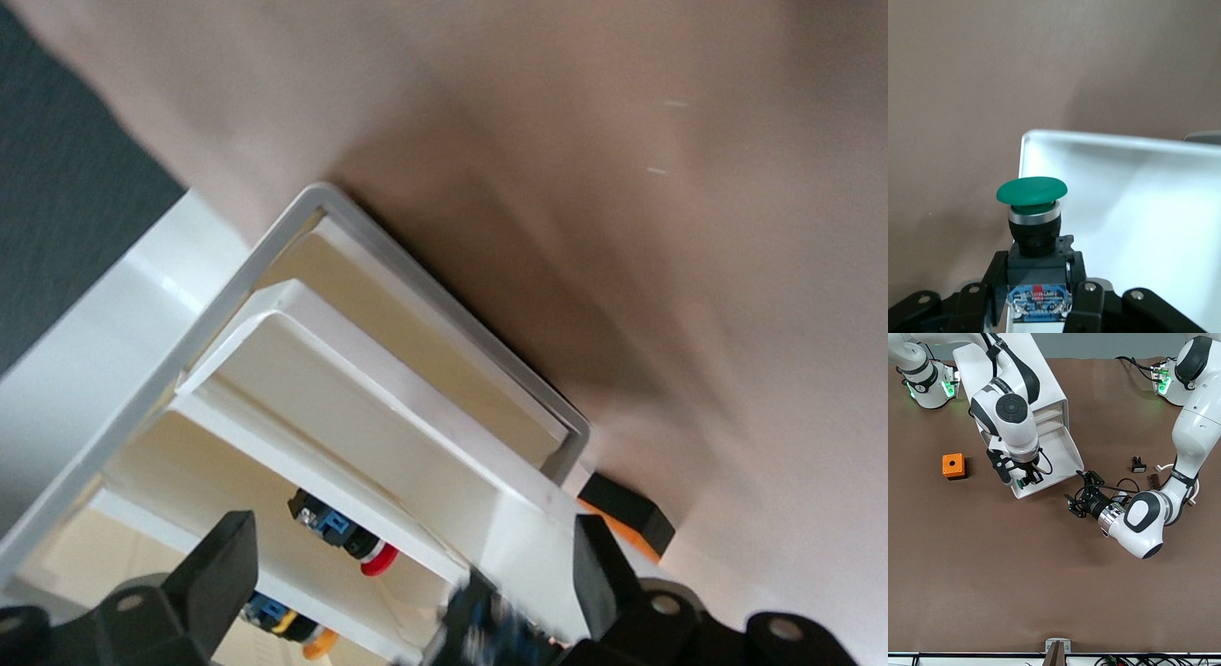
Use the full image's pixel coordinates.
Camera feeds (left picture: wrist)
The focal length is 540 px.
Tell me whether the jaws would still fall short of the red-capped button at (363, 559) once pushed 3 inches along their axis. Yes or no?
yes
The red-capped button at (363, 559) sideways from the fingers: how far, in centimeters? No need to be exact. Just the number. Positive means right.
-5
